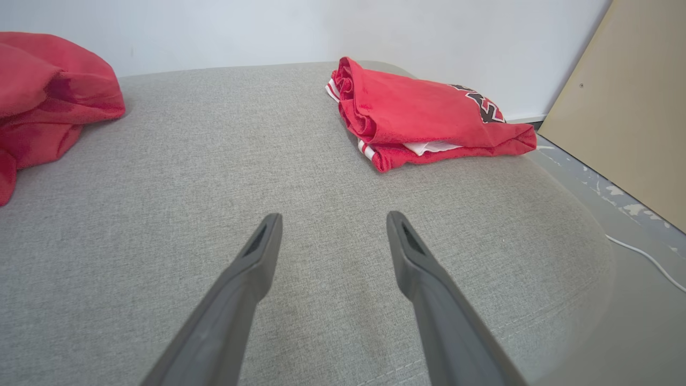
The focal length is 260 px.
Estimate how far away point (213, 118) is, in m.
0.27
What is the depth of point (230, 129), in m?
0.25
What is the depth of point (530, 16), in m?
0.67
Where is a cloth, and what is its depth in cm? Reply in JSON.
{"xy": [420, 121], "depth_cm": 24.1}
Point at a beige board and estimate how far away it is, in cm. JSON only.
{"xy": [615, 124], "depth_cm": 74.8}
